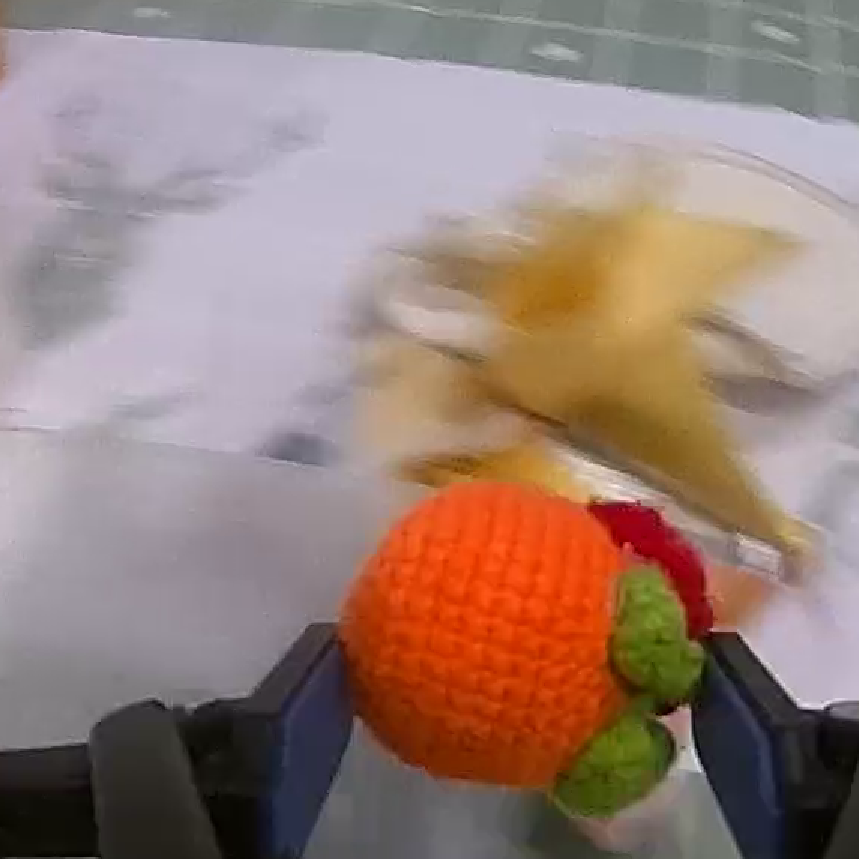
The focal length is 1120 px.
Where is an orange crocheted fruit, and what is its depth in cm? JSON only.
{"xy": [473, 626], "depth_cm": 12.2}
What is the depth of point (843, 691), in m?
0.242
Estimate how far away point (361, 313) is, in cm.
32.5
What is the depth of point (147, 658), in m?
0.237
